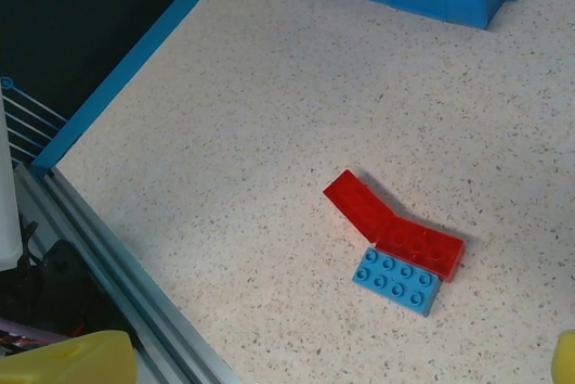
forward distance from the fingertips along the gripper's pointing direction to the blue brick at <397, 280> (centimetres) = 20.0
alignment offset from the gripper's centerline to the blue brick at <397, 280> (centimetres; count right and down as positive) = (+4.6, +13.5)
